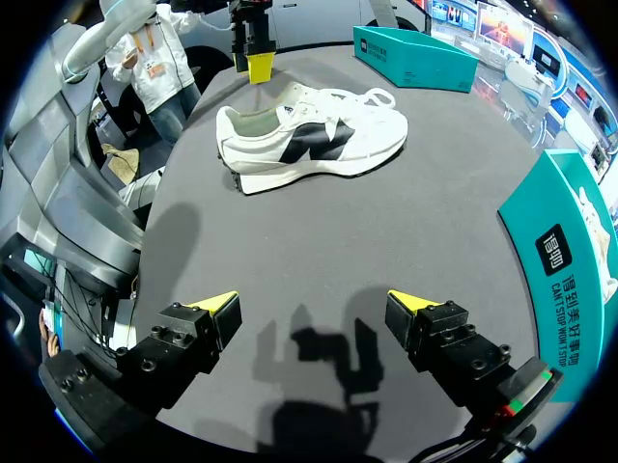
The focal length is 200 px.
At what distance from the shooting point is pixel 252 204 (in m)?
0.288

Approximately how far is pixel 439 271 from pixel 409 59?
503mm

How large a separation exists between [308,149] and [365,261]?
0.154 metres

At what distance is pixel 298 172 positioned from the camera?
0.932 feet

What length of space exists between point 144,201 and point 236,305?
89.6cm

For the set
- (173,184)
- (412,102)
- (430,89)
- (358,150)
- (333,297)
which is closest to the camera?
(333,297)

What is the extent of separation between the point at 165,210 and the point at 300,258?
0.913 ft

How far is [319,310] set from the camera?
0.206 meters

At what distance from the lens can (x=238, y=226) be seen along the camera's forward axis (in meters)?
0.272

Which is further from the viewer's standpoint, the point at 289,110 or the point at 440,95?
the point at 440,95

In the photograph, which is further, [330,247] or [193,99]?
[193,99]

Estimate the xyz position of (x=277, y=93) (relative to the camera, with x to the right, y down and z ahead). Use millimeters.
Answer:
(-97, -351, 473)

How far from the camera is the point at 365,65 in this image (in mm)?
546

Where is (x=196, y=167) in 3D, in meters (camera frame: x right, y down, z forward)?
(-0.236, -0.110, 0.356)

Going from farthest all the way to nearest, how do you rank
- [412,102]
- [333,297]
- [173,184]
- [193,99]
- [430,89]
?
[193,99] → [430,89] → [412,102] → [173,184] → [333,297]

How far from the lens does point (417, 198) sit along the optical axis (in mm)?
260

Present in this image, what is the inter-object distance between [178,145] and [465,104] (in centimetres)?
79.8

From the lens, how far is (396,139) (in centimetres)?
26.8

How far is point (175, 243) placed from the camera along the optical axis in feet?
0.893

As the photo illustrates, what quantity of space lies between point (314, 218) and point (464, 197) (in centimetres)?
23.4

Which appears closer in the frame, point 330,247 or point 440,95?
point 330,247

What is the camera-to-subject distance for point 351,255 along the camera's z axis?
23.4 centimetres

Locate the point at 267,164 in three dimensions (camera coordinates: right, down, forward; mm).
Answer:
(-59, -75, 257)
